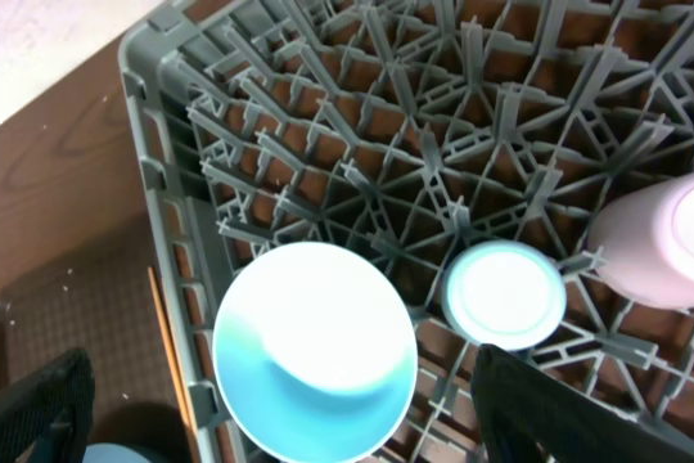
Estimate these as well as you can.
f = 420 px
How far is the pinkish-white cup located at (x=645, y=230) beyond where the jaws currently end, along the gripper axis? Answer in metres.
0.114 metres
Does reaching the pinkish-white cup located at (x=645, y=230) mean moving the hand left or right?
right
